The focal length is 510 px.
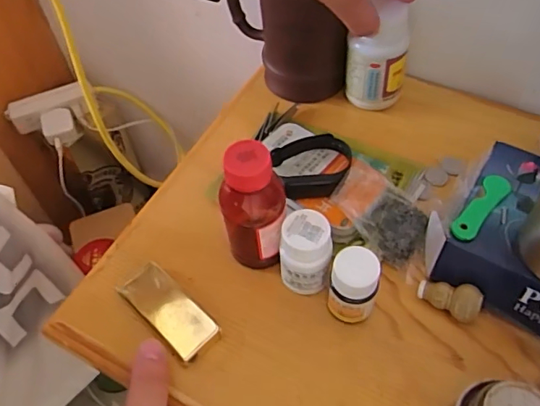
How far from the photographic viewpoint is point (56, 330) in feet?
1.179

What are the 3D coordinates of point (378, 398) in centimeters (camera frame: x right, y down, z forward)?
(6.8, 12.2, 31.9)

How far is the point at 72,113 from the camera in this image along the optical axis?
2.433 feet

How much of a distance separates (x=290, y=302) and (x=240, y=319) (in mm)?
37

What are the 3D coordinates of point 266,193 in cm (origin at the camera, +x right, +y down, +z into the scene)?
(-0.2, -0.6, 33.5)

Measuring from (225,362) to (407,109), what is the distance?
0.925 feet

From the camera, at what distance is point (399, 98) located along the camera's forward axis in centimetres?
47.9

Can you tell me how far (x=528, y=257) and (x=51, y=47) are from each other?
2.261 ft

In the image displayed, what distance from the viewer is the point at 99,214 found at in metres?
0.861

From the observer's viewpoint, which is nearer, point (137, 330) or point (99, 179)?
point (137, 330)

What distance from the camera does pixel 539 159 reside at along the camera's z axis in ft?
1.209

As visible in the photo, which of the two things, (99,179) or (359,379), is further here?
(99,179)

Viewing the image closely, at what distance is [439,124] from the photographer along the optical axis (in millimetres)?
457

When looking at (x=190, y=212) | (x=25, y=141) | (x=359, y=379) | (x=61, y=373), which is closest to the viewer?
(x=359, y=379)

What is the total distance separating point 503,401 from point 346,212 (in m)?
0.158

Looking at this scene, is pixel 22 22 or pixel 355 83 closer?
pixel 355 83

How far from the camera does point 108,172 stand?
83.6 centimetres

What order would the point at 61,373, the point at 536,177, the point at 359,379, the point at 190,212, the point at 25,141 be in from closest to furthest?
the point at 359,379, the point at 536,177, the point at 190,212, the point at 61,373, the point at 25,141

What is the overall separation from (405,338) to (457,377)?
3.9 centimetres

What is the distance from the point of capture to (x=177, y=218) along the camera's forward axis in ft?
1.352

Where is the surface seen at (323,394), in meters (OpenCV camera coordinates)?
(0.034, 0.120, 0.322)

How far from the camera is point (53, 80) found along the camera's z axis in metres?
0.762

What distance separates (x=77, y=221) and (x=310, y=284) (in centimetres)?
60.8
